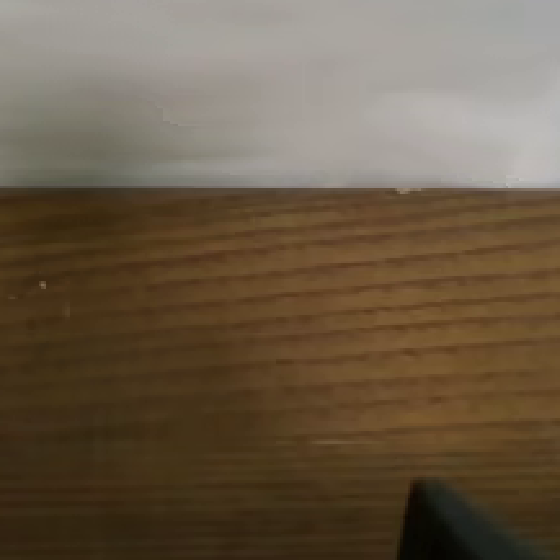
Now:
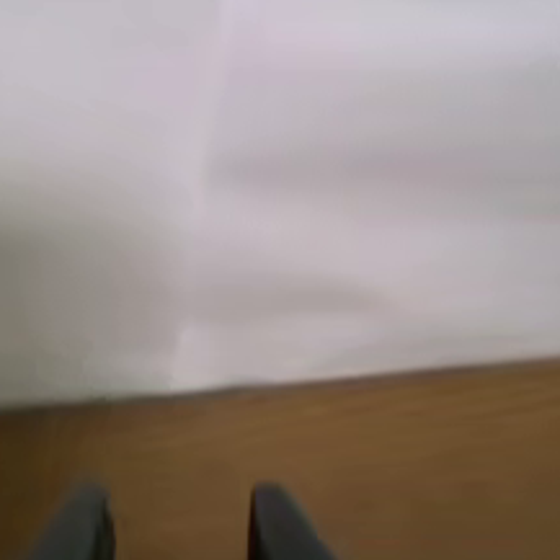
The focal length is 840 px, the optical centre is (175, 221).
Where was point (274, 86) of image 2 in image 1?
out of view
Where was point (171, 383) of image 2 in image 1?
[489, 181]
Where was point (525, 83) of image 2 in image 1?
out of view
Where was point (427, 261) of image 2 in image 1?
out of view
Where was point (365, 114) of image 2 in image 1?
out of view
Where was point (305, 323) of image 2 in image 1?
out of view
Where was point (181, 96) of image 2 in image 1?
out of view
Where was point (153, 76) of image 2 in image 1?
out of view
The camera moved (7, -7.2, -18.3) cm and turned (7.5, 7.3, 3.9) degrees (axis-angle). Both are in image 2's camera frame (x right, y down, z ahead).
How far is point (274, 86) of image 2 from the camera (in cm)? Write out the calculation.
Same point in image 1: out of view, so can't triangulate
Depth by eye ~ 33.4 cm
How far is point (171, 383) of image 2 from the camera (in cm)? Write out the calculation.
Same point in image 1: (489, 181)
Lens distortion: small
Corrected for the turn = (489, 181) rotated by (-7.5, -7.3, -3.9) degrees = (373, 274)
Shift in x = 373 - 171 = 202 px
Pixels from centre = 373 - 175 = 198 px
Depth = (focal length * move right - pixels from centre * move ahead) / shift = (840 * 7 - 198 * (-18.3)) / 202 = (5880 - (-3623.4)) / 202 = 9503.4 / 202 = 47.0 cm
